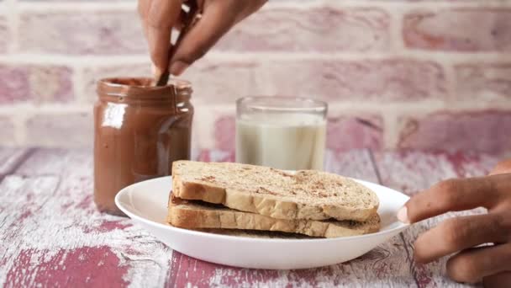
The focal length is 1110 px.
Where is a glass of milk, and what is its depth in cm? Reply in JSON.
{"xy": [281, 132], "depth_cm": 97.5}
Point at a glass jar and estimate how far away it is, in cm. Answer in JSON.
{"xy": [138, 134], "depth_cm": 89.3}
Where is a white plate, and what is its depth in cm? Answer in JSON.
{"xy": [249, 248], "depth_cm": 73.4}
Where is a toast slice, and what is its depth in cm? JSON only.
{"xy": [258, 221], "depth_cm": 75.9}
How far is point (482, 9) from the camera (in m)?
1.231
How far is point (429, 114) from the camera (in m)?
1.259
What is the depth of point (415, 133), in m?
1.268
